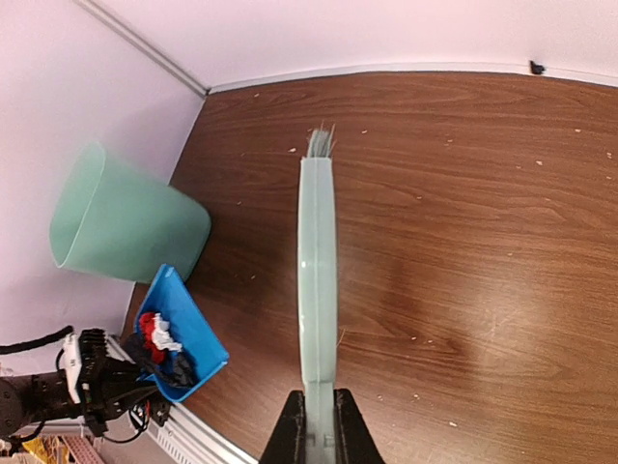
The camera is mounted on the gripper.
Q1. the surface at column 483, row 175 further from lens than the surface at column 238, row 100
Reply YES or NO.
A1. NO

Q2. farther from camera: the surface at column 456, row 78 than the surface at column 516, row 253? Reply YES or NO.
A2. YES

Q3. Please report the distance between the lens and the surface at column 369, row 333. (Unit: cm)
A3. about 42.1 centimetres

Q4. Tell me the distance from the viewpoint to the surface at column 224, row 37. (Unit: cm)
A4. about 60.4 centimetres

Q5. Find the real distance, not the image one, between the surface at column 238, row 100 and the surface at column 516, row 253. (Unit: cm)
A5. about 66.4 centimetres

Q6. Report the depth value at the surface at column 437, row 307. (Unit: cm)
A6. about 38.7 centimetres

